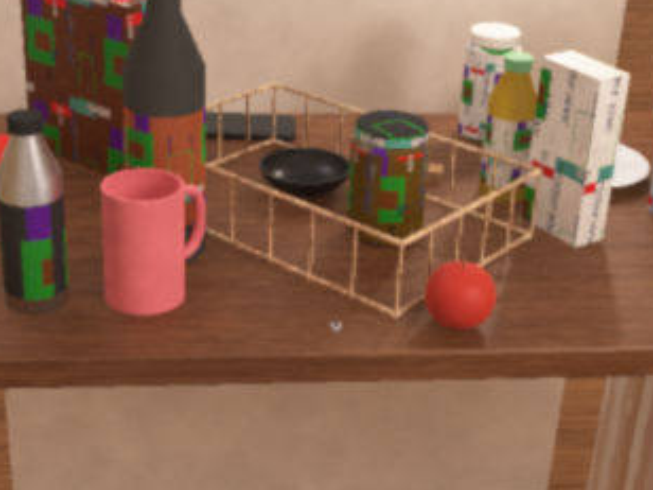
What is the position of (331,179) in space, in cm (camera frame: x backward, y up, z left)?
(-134.1, 7.2, -0.6)

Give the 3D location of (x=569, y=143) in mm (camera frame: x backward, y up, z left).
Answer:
(-1204, 100, -238)

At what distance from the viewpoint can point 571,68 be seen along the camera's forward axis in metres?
1.180

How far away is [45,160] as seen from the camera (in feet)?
3.325

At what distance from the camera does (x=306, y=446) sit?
2.048m

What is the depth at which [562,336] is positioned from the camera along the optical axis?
3.522 ft

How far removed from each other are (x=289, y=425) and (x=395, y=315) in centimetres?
97.7

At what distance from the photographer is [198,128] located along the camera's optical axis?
111.1 cm

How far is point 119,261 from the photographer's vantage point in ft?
3.446

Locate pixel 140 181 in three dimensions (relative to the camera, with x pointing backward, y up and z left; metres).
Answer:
(-1.086, 0.057, 0.167)

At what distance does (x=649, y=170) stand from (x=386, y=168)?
1.328ft

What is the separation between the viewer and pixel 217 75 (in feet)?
5.691

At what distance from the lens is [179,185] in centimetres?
106.7

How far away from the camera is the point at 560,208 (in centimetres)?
123.5
